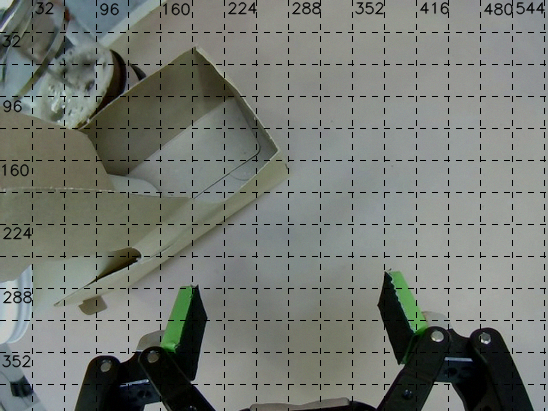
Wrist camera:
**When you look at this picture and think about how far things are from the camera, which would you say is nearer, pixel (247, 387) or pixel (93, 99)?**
pixel (93, 99)

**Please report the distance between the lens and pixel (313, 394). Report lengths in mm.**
231 mm

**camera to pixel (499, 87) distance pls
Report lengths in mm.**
221 mm

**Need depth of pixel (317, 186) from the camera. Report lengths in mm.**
241 mm

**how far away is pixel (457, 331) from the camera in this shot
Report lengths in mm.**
217 mm

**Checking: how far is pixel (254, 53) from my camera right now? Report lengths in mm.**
254 mm

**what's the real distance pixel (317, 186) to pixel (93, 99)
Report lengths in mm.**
176 mm

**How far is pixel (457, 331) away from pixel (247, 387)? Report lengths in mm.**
187 mm

